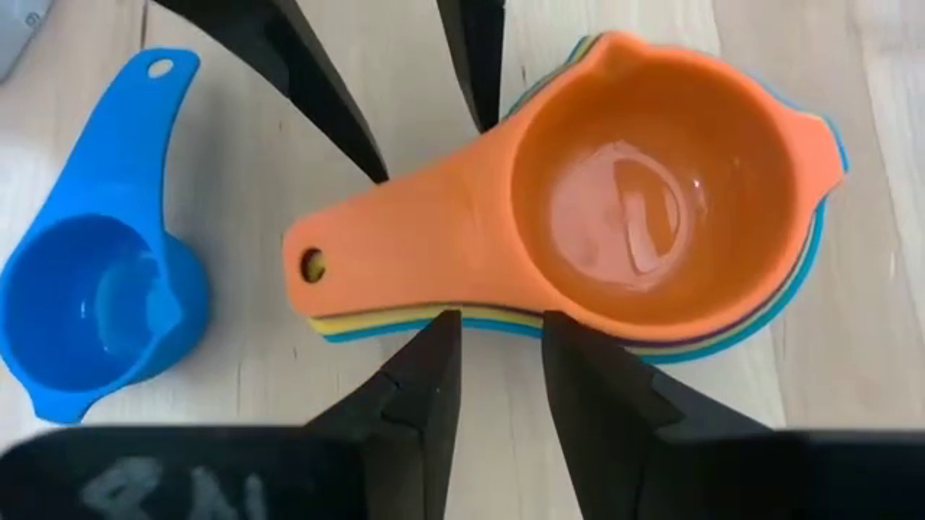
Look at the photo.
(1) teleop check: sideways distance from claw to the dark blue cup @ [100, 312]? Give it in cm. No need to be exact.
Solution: left: 15
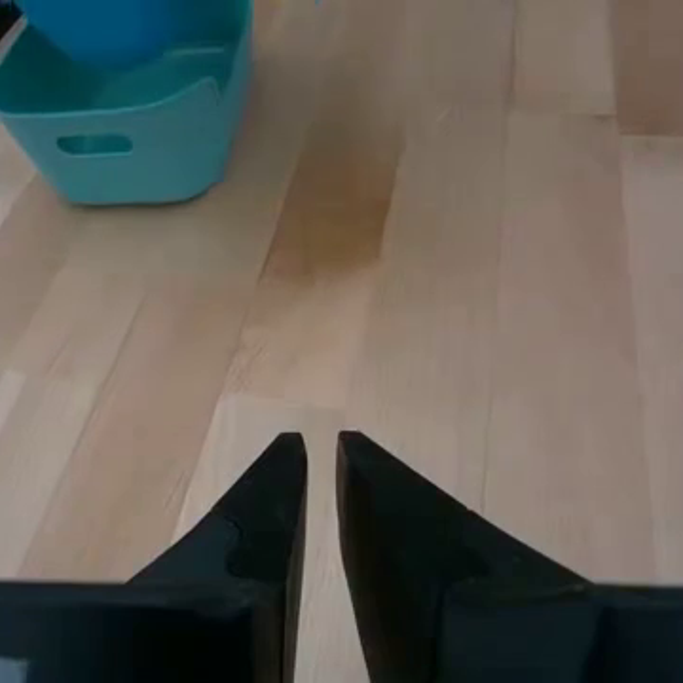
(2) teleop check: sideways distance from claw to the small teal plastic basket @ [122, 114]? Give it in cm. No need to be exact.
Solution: left: 6
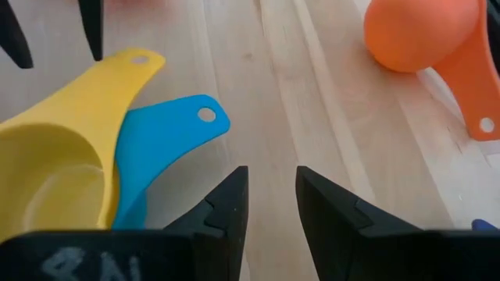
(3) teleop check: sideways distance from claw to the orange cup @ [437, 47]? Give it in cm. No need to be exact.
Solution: right: 12
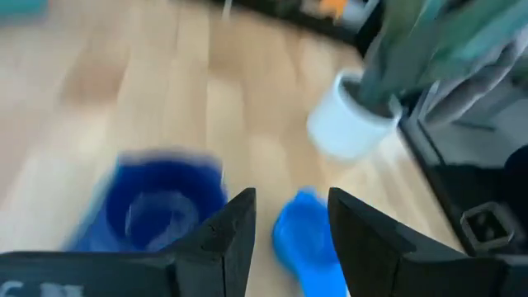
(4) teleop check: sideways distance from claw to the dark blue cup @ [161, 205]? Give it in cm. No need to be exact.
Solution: left: 9
